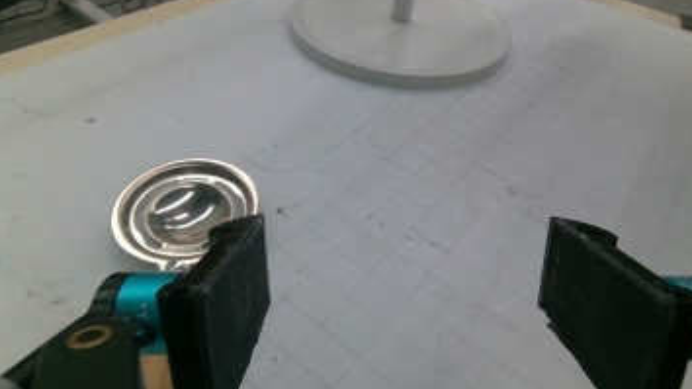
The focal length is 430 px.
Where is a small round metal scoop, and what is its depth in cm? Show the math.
Position in the image: (192, 194)
Opposite edges: (127, 251), (232, 166)
Apparent span = sqrt((232 - 127)**2 + (251 - 166)**2) = 135 px
True span ~ 7.2 cm
Distance = focal length * true span / apparent span = 430 * 7.2 / 135 = 22.9 cm
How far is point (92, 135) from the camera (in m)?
0.274
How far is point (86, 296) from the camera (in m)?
0.199
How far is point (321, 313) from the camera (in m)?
0.202
